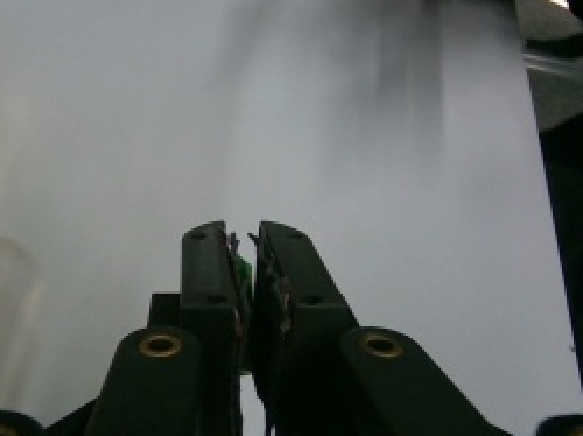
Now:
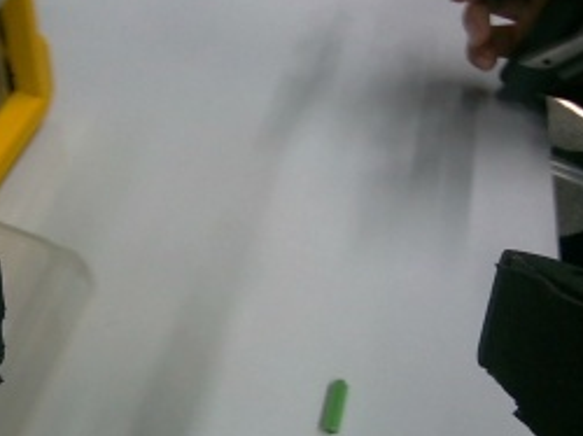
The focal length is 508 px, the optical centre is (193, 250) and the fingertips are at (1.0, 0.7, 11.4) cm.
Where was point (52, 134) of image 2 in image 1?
out of view
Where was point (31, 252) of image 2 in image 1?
out of view
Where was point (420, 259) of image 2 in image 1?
[398, 180]
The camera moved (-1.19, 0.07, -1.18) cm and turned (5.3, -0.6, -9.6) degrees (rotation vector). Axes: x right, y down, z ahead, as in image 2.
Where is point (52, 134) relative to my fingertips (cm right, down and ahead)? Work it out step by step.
Match in image 1: out of view, so can't triangulate
Depth by eye: about 29.4 cm
Right of the camera = (x - centre x) * depth / focal length = (52 - 193) * 29.4 / 508 = -8.2 cm
Down from the camera = (y - centre y) * depth / focal length = (134 - 250) * 29.4 / 508 = -6.7 cm
Offset = (right, down, depth) - fingertips = (-8.2, -6.7, 29.4) - (1.0, 0.7, 11.4) = (-9.2, -7.4, 18.0) cm
Between the fingers? no
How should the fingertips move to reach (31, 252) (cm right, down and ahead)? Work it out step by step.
Match in image 1: out of view, so can't triangulate
Depth by eye: about 13.9 cm
Right of the camera = (x - centre x) * depth / focal length = (31 - 193) * 13.9 / 508 = -4.4 cm
Down from the camera = (y - centre y) * depth / focal length = (252 - 250) * 13.9 / 508 = 0.1 cm
Offset = (right, down, depth) - fingertips = (-4.4, 0.1, 13.9) - (1.0, 0.7, 11.4) = (-5.4, -0.6, 2.5) cm
Between the fingers? no
